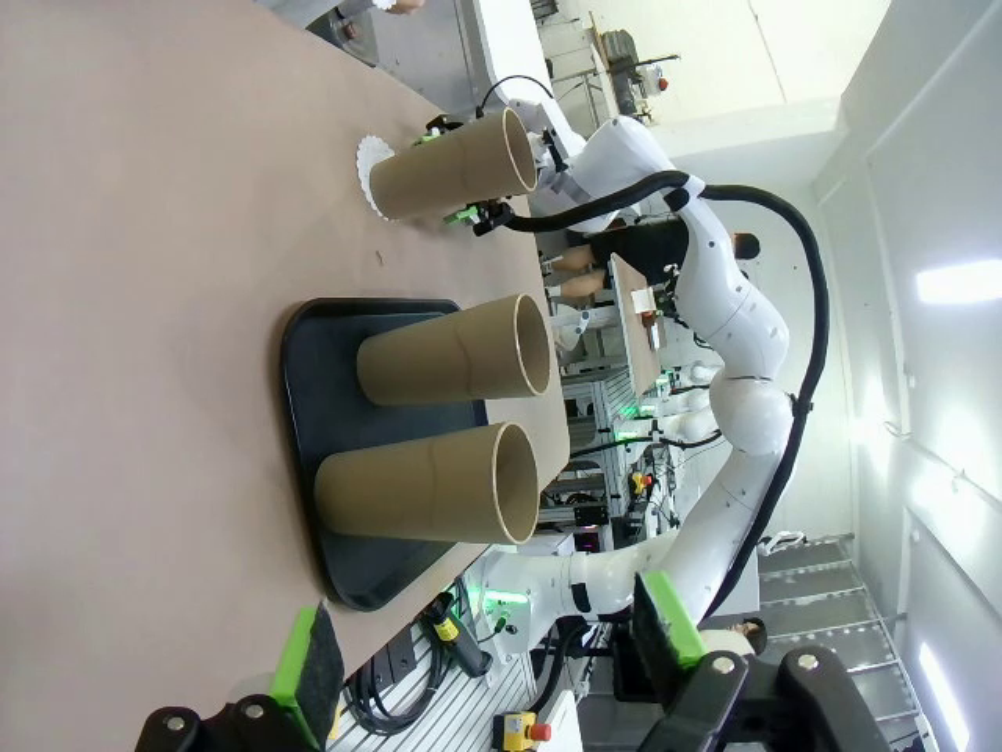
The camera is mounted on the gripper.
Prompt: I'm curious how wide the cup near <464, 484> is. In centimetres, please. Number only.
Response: 7.1

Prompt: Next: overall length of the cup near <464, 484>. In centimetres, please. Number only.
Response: 16.9

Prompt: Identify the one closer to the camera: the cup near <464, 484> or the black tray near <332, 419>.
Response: cup

